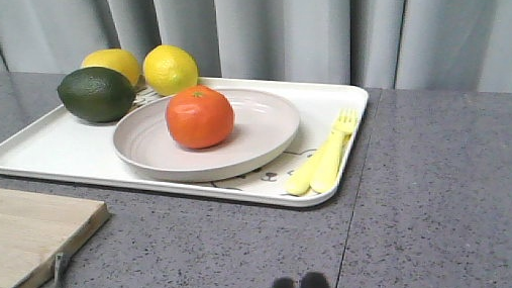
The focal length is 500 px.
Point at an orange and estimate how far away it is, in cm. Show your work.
Pixel: (199, 115)
Endpoints: (167, 127), (231, 106)
Apparent size = √((231 − 167)² + (127 − 106)²) = 67 px
True size ≈ 6.9 cm
Distance = focal length × true size / apparent size = 500 × 6.9 / 67 = 51.5 cm
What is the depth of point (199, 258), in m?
0.390
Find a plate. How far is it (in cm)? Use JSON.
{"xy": [266, 125], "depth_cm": 57.7}
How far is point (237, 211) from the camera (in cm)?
44.4
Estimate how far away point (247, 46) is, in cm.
69.7
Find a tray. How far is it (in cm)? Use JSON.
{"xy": [60, 148], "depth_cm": 56.2}
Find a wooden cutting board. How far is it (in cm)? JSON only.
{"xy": [23, 228], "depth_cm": 40.9}
